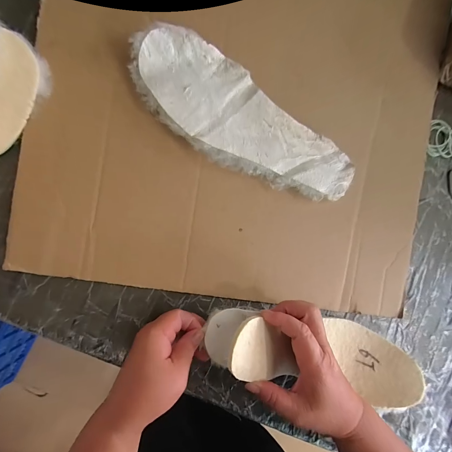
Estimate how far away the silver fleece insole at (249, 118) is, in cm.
30.3
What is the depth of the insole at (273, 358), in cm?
30.1
